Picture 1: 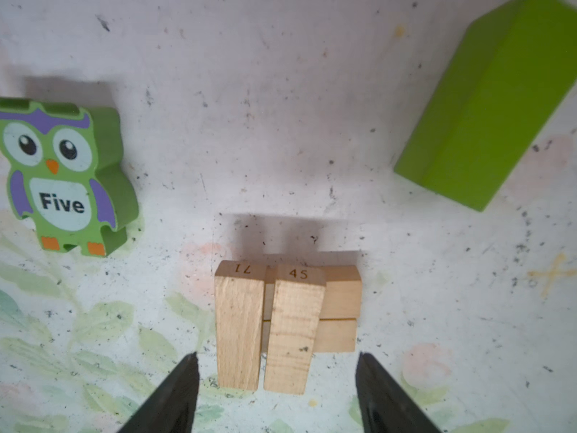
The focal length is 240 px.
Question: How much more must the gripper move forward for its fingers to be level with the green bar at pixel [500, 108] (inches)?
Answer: 1.2

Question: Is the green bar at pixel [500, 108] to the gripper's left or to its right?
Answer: right

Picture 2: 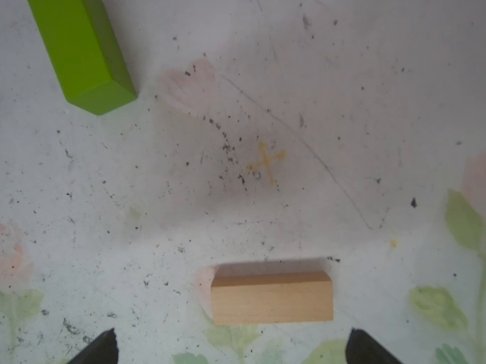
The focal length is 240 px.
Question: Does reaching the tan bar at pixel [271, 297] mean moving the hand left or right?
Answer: right

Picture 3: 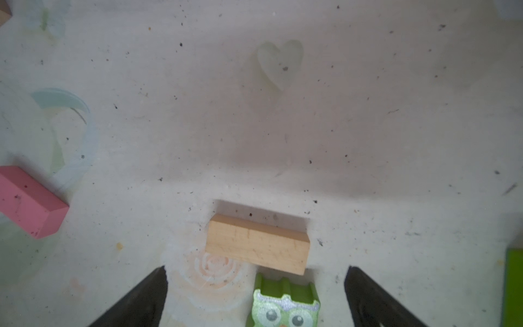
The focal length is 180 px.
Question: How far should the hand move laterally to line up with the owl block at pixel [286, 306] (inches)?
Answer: right 0.9

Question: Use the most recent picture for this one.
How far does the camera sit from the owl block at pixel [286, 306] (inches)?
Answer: 5.2

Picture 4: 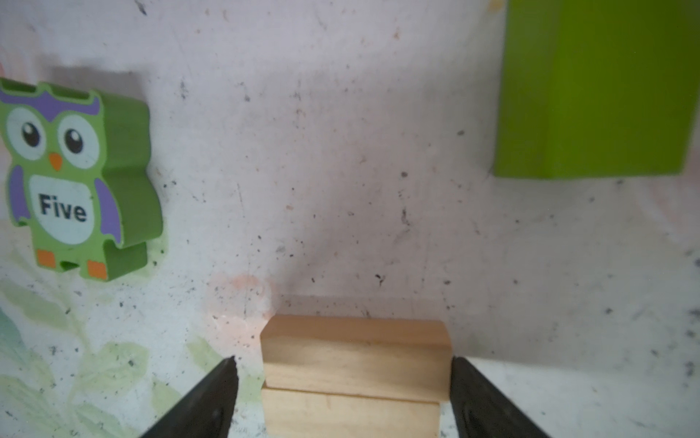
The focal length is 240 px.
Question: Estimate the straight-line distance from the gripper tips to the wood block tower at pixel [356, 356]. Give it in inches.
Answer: 0.3

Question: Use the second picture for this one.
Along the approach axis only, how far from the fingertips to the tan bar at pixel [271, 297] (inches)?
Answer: 1.8

